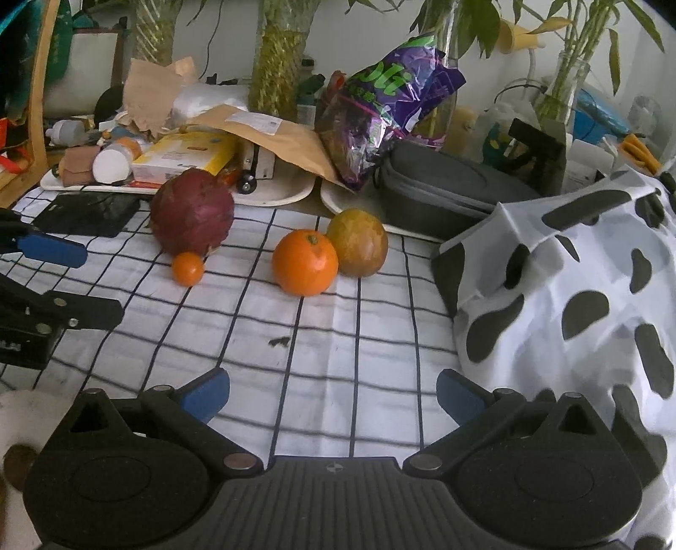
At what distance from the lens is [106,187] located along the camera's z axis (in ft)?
0.97

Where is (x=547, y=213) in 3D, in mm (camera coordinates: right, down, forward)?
(188, -72, 227)

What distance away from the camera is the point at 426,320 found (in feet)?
0.84

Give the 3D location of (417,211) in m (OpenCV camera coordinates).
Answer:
(0.079, -0.080, 0.292)

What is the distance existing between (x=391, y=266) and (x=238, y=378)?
0.581 feet

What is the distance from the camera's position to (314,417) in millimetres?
185

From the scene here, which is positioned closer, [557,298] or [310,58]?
[557,298]

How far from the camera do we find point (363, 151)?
331mm

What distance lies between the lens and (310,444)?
0.17 meters

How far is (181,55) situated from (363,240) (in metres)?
1.00

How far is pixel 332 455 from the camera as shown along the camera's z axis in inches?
6.66

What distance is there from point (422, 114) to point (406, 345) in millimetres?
280

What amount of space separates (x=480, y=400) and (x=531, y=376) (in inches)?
5.53

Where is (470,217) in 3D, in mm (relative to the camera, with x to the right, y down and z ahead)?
(130, -74, 280)

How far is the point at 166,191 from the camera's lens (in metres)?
0.22

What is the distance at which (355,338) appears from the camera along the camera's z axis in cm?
23.3

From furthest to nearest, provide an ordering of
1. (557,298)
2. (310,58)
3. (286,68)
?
(310,58) > (286,68) > (557,298)

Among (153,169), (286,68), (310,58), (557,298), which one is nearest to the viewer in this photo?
(557,298)

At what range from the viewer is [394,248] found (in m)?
0.32

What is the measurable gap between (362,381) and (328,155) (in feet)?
0.90

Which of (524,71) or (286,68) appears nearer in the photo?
(286,68)

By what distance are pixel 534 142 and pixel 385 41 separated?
0.62 m
